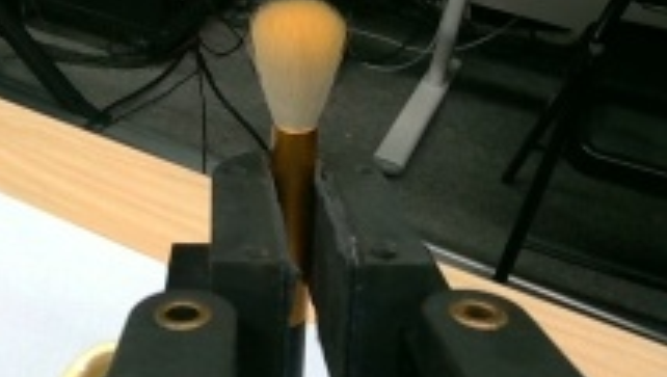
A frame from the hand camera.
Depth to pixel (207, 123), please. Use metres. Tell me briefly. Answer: Its depth is about 1.58 meters.
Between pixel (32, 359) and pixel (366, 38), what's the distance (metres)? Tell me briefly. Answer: That's roughly 1.66 meters.
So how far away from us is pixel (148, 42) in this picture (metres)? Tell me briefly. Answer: That's 1.66 meters.
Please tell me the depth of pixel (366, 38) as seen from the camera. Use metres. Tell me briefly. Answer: Pixel (366, 38) sits about 1.91 meters away.
